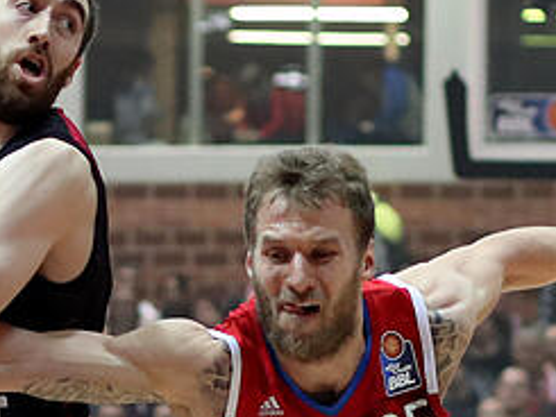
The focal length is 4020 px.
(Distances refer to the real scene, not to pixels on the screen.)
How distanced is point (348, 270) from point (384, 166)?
18.4 m

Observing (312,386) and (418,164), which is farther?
(418,164)

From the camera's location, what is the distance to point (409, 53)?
1044 inches

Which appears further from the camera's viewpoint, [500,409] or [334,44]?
[334,44]

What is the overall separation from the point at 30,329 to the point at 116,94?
19059 millimetres

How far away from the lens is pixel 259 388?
27.0 feet

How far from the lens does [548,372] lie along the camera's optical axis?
2070 centimetres

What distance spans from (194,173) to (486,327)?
5.85 m

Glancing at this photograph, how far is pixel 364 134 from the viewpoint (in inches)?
1043

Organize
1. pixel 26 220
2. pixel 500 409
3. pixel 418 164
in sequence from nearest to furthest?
pixel 26 220 → pixel 500 409 → pixel 418 164

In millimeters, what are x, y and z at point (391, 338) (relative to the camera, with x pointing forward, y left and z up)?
(8383, -236, -271)

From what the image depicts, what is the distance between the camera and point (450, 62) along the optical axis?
26308 mm

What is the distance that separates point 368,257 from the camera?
27.0ft

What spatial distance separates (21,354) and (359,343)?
872 millimetres

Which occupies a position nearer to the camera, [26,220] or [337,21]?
[26,220]

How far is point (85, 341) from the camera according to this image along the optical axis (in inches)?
310

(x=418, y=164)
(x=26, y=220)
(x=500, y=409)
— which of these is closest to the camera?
(x=26, y=220)

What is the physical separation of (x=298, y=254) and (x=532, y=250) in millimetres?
1179

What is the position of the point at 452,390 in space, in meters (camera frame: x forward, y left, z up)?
(20.74, -0.90, -0.94)

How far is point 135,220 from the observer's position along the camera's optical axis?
27.1 metres

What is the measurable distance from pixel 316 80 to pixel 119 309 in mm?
3213

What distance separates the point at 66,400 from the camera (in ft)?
26.0

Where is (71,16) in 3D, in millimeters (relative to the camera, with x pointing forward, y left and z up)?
(8206, 421, 391)
